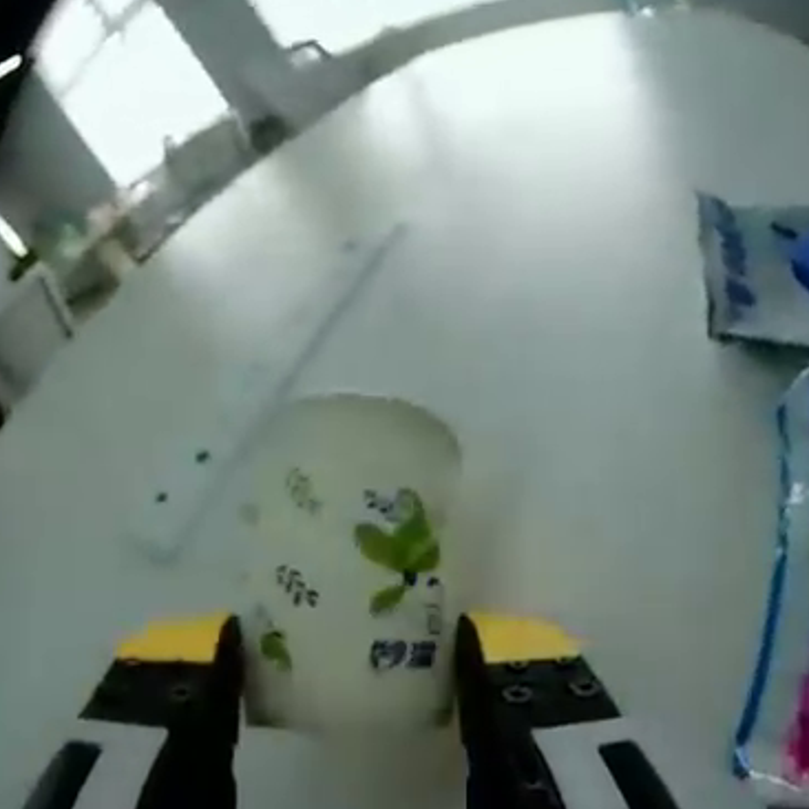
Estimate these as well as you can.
Operator: Looking at this photo, what's the depth of the paper cup at (x=348, y=564)? Give it in m.
Robot: Around 0.097m.
Operator: narrower than 0.09m, the paper cup at (x=348, y=564)?
Robot: yep
